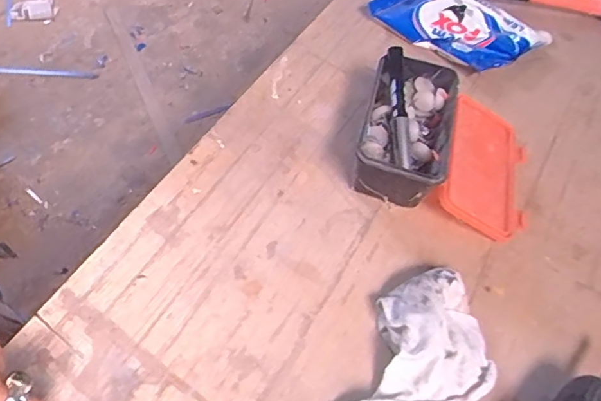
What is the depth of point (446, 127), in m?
0.459
